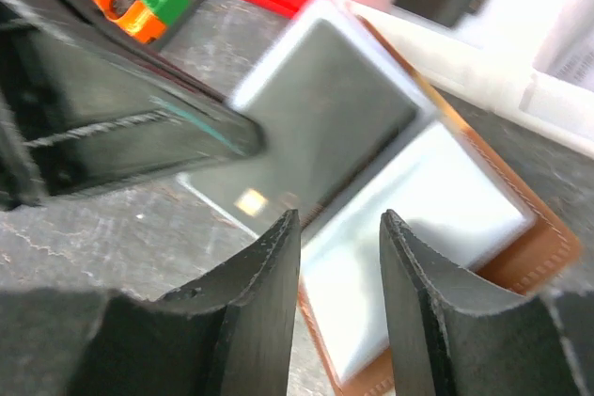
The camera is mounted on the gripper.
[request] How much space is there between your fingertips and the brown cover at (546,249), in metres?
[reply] Distance from the fingertips to the brown cover: 0.072 m.
